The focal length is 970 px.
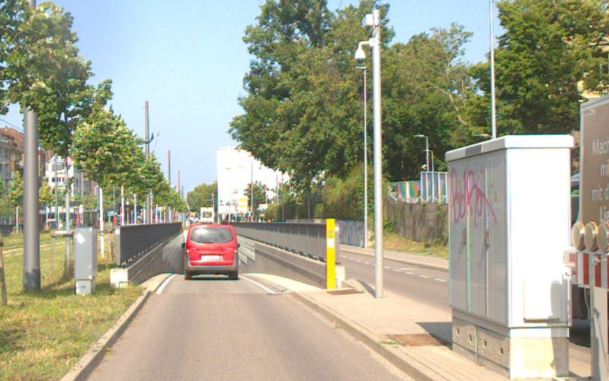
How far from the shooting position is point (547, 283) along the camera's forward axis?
906 cm

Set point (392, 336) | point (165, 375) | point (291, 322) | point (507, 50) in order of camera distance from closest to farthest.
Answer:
point (165, 375) < point (392, 336) < point (291, 322) < point (507, 50)

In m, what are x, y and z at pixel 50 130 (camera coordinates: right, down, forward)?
(-6.48, -1.46, 24.42)

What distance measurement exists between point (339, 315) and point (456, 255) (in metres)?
5.27

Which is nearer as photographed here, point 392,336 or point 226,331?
point 392,336

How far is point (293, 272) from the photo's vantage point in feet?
105

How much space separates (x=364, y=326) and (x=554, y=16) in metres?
59.8

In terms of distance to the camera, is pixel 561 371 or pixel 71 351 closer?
pixel 561 371

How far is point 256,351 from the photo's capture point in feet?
39.5

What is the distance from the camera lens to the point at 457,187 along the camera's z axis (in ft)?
35.7

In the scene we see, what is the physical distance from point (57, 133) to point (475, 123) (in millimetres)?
46416

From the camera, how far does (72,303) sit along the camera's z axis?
701 inches

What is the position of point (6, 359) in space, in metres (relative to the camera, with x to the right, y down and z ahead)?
(-3.13, 1.69, 9.97)

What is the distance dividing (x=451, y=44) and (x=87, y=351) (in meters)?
68.9

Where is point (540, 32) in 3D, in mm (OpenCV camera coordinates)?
(15451, -9831, 65034)

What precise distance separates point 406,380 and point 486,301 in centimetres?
112

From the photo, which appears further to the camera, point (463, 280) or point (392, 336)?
point (392, 336)

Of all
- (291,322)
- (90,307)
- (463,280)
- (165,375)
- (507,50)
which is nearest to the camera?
(165,375)

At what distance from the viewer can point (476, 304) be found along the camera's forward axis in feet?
33.6

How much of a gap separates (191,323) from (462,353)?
615 centimetres

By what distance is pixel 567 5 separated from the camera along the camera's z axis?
70.4m

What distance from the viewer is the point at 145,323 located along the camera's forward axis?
15.5 meters

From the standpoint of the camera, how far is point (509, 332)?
30.2 feet
